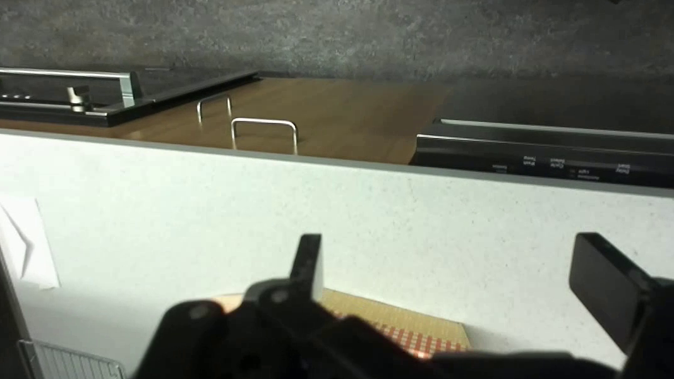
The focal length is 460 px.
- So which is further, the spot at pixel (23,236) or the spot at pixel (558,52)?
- The spot at pixel (558,52)
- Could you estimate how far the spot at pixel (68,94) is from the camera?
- 97.5 cm
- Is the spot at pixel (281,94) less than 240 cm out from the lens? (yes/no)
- Yes
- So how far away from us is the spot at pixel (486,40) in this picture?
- 127.9 cm
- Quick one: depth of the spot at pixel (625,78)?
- 119.4 cm
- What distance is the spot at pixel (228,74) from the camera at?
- 128.5 cm
